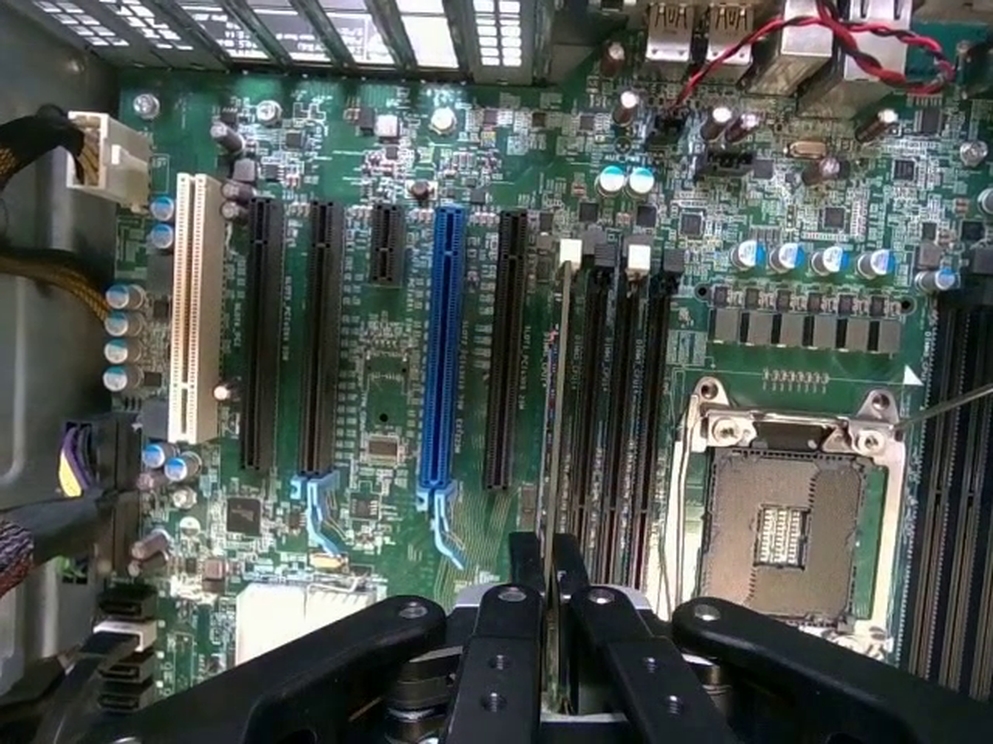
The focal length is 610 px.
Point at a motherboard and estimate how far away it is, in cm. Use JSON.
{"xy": [595, 310], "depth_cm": 19.9}
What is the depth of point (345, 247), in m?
0.204
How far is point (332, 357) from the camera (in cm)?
20.2
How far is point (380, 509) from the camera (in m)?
0.209
